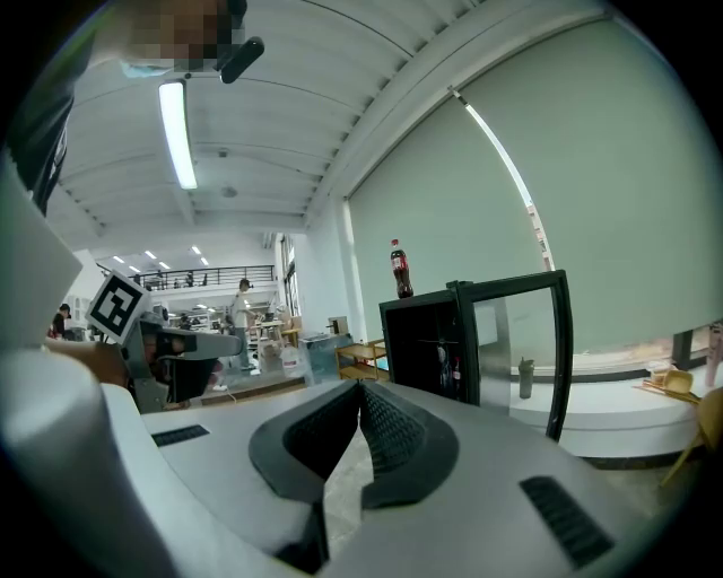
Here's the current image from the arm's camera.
From the viewpoint of this photo, pixel (372,332) is 7 feet away.
From the viewpoint of this photo, pixel (401,176) is 5 feet away.
From the viewpoint of this photo, pixel (427,138) is 4 feet away.
From the viewpoint of this photo, pixel (322,172) is 7 feet away.
From the viewpoint of this photo, pixel (460,227) is 4 feet away.
